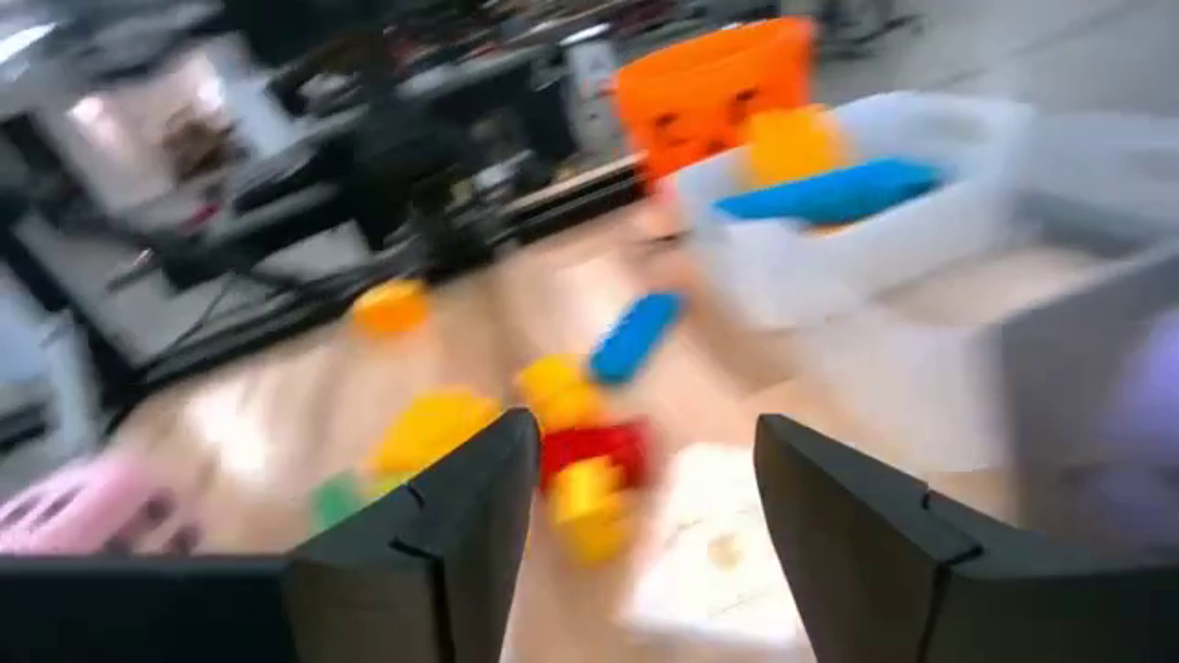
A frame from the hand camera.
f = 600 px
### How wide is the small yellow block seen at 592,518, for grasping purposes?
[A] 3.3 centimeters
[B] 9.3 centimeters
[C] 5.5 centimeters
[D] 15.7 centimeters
A

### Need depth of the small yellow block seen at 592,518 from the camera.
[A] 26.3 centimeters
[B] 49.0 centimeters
A

